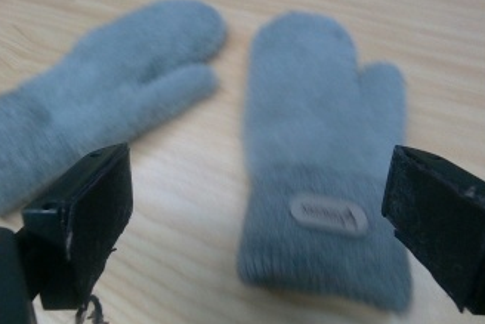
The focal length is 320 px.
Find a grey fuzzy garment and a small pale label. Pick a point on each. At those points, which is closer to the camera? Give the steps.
Grey fuzzy garment: pixel (130, 77), depth ≈ 22.3 cm
Small pale label: pixel (327, 213), depth ≈ 15.8 cm
Compare the depths: 15.8 < 22.3
Answer: small pale label
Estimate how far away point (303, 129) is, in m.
0.189
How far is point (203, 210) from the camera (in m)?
0.195
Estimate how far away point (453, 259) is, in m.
0.070
